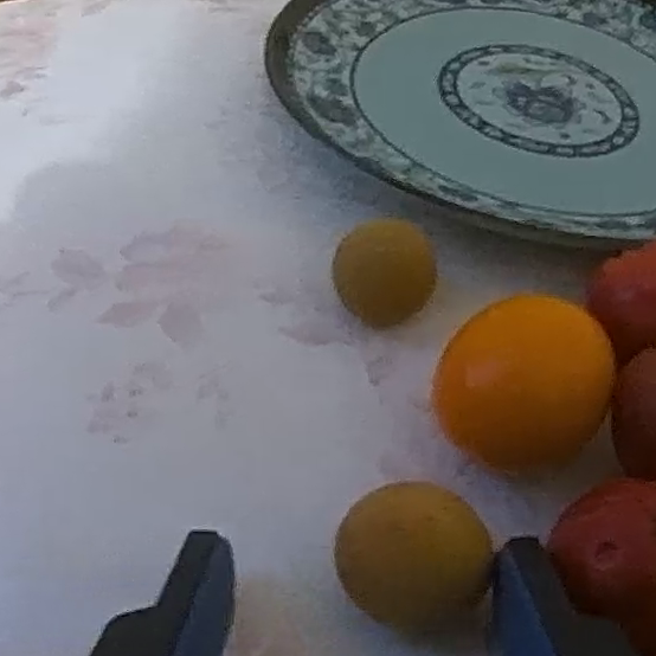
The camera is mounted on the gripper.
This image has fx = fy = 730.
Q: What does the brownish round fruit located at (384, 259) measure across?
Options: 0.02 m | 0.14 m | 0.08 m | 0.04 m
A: 0.02 m
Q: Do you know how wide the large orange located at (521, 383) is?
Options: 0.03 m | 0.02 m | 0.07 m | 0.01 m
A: 0.03 m
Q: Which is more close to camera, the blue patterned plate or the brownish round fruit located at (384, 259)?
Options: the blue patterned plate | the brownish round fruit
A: the brownish round fruit
